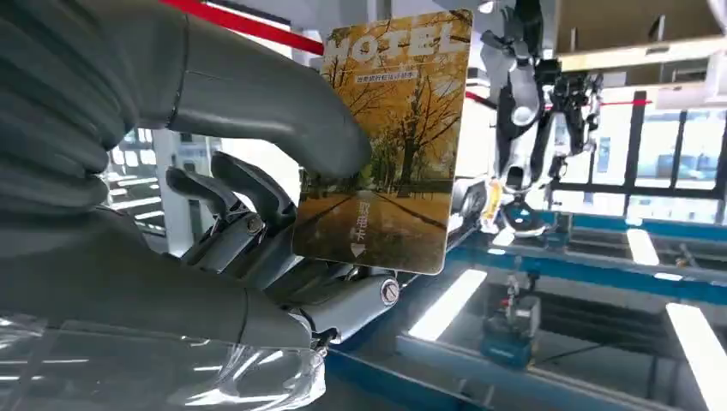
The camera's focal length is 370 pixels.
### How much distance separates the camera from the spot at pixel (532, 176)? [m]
1.772 m

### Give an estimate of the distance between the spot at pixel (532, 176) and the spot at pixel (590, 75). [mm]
2642 mm

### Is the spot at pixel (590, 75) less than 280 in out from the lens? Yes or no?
yes

